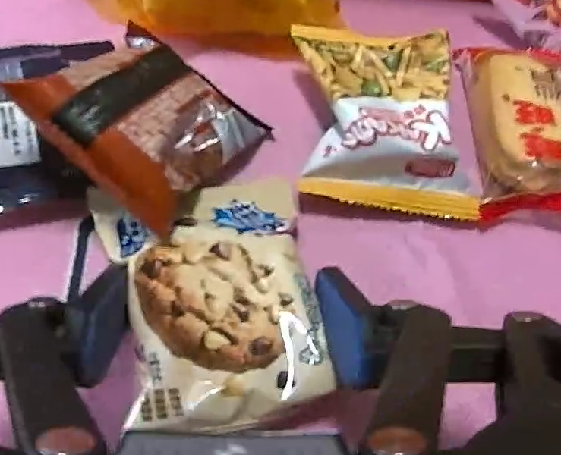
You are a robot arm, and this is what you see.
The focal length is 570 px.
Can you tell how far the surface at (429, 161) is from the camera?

19.7 cm

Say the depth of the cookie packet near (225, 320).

13.3 cm

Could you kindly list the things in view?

A gripper, a cookie packet, a brown and orange packet, a dark packet, a yellow and white snack bag, a red-edged wrapped snack, some partly visible packaging at the top and a pink surface.

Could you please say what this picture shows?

A robot-style gripper is positioned around a cream packet with a cookie pictured on it, with other snack packets lying nearby on a pink surface.

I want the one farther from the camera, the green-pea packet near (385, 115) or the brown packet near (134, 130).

The green-pea packet

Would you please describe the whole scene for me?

Several wrapped snacks are spread over a pink surface. A cream packet with a chocolate chip cookie printed on it sits between the dark jaws of a gripper, which have blue pads. Behind it are a brown and orange packet, a yellow and white snack bag, a clear and red wrapper with a pale biscuit-like item, and a dark packet at the left.

